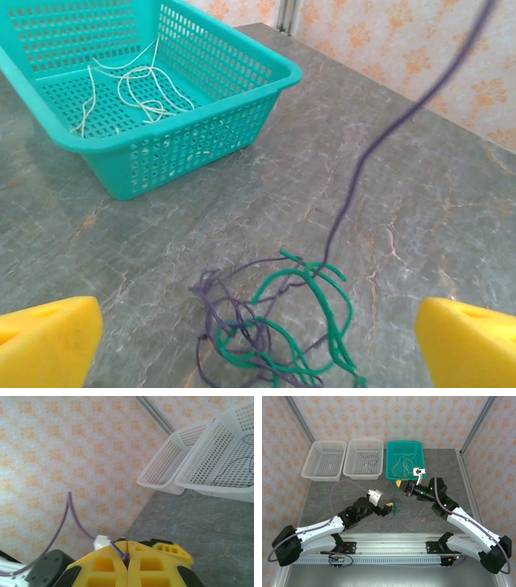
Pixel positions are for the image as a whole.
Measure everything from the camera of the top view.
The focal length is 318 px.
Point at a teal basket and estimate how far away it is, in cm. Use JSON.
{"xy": [241, 121], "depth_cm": 34.8}
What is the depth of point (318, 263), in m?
0.31
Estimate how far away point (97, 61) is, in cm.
48.4
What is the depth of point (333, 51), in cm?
74.9
